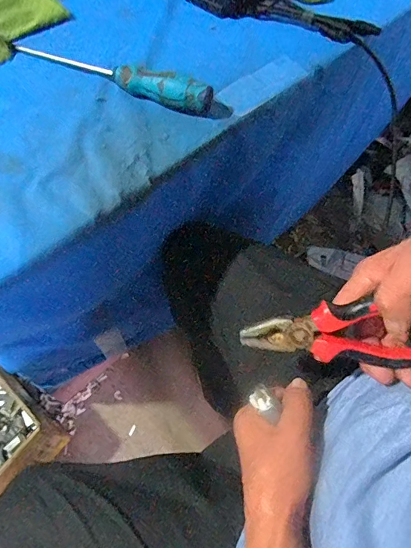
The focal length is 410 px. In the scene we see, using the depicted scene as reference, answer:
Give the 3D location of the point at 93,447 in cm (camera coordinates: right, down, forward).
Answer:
(-23.4, 36.5, 86.2)

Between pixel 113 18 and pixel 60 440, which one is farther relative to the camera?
pixel 60 440

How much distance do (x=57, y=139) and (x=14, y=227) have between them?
10.5cm

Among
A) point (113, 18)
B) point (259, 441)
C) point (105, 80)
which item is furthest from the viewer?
point (113, 18)

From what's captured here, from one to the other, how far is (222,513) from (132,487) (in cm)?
9.6

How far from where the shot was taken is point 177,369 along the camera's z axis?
91.5cm

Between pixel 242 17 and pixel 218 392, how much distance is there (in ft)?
2.01

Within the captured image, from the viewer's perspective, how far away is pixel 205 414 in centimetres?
88.8

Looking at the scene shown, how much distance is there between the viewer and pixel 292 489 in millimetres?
297

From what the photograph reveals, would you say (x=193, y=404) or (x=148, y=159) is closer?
(x=148, y=159)

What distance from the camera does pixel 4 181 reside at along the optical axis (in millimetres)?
377

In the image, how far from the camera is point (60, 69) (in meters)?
0.45

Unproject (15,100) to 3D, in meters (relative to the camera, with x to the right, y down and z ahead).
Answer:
(-0.197, -0.179, 0.425)

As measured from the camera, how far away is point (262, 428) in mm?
328

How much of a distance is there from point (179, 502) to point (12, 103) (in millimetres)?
432

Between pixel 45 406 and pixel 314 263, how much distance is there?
2.363ft

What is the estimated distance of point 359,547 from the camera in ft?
0.82

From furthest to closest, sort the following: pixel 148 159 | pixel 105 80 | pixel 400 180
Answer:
pixel 400 180
pixel 105 80
pixel 148 159

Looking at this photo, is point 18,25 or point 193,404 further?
point 193,404

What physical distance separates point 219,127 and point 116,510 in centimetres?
39.2

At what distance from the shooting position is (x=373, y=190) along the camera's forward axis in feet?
3.36

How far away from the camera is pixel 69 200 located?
0.37 metres

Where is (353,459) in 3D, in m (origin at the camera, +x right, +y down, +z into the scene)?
(0.104, 0.130, 0.289)
